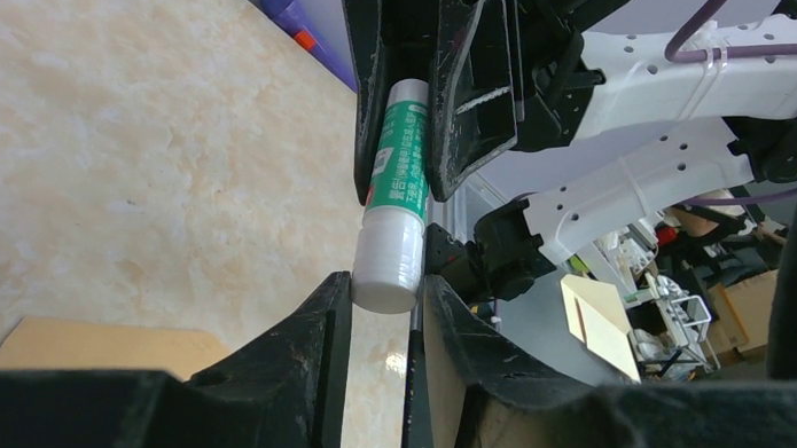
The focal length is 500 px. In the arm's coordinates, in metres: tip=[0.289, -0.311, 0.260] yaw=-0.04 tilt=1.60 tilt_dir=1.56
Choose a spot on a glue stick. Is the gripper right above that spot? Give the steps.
Glue stick: pixel (388, 268)
Spot straight below the gripper: (384, 287)
Error right in the image ≈ -0.009 m
Error up in the image ≈ -0.005 m (measured in the arm's xy plane; from this camera angle, the point appears above the landing spot)
Image right, in the arm's axes = (cos(yaw), sin(yaw)) = (cos(-0.04), sin(-0.04)) = (0.999, -0.040)
Image up, in the arm's axes = (-sin(yaw), cos(yaw)) = (0.040, 0.999)
Move = error right × image right + error up × image up = -0.009 × (0.999, -0.040) + (-0.005) × (0.040, 0.999) = (-0.009, -0.005) m
New position = tip + move = (0.289, -0.311) + (-0.009, -0.005) = (0.280, -0.316) m
Length of the move = √((-0.009)² + (-0.005)²) = 0.010 m
Lined up (within 0.02 m)? 0.010 < 0.02, so yes
